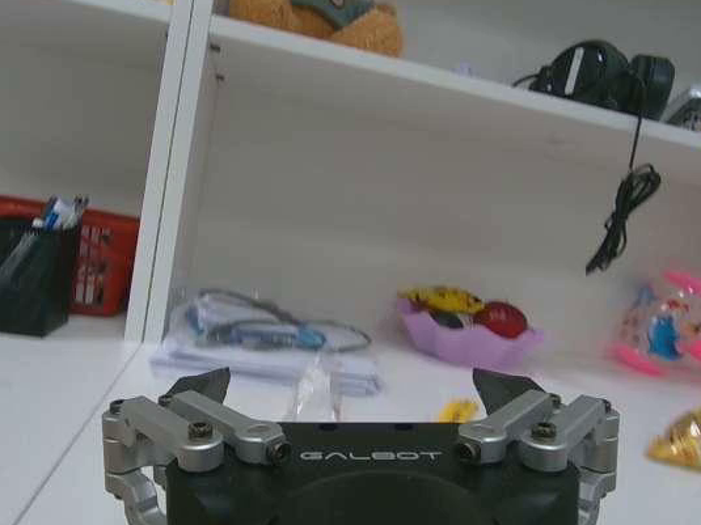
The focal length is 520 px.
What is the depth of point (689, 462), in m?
0.449
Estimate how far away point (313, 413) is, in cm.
37.7
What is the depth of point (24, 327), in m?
0.491
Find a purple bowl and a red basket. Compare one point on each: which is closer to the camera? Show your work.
Purple bowl: pixel (474, 347), depth ≈ 65.5 cm
Red basket: pixel (108, 236), depth ≈ 58.0 cm
Compare the depths: 58.0 < 65.5
Closer: red basket
